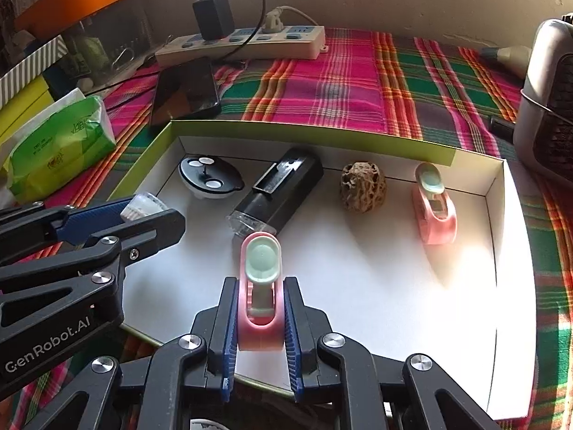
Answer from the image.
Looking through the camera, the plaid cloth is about 10.3in away.
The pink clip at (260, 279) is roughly 0.7in across.
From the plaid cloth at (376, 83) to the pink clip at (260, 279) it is 10.1in.
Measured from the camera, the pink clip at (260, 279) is 4.3in away.
